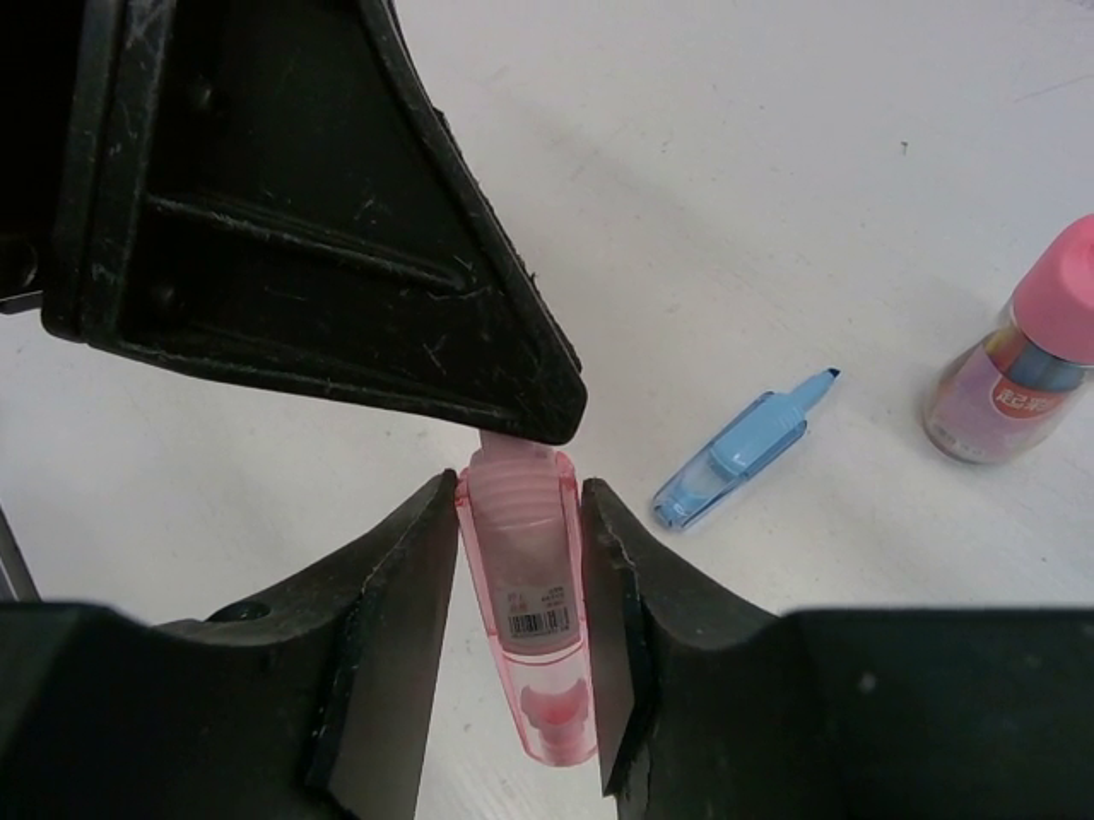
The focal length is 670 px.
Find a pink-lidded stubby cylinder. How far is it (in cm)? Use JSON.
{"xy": [1004, 393], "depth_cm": 25.8}
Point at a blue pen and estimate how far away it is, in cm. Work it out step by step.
Pixel: (761, 434)
Opposite edges: (729, 424), (765, 465)
Span in the image = sqrt((765 - 729)^2 + (465 - 424)^2) = 55 px
True span ≈ 2.5 cm
Depth = focal length * true span / span in the image = 670 * 2.5 / 55 = 30.5 cm
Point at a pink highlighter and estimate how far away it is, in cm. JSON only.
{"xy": [518, 486], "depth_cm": 14.2}
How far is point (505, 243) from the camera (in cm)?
11.5
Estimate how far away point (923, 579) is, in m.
0.287
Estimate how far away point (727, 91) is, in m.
0.434
